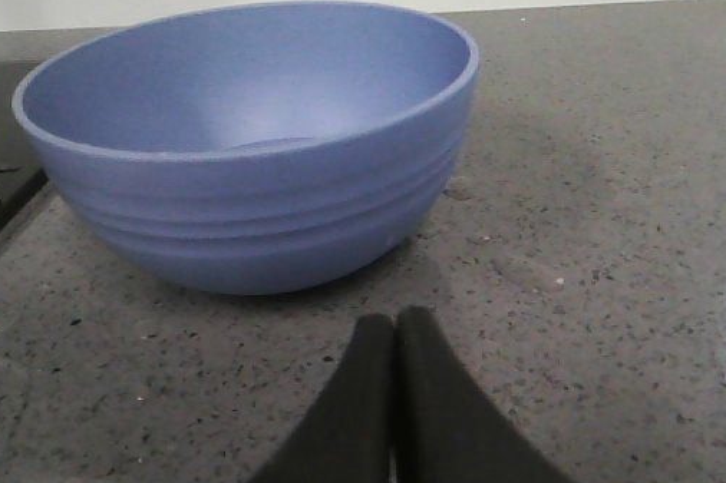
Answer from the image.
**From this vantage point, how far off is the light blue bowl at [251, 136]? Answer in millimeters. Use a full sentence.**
From where the picture was taken, the light blue bowl at [251, 136] is about 312mm away.

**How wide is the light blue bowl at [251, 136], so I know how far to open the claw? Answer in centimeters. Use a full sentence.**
The light blue bowl at [251, 136] measures 11.8cm across.

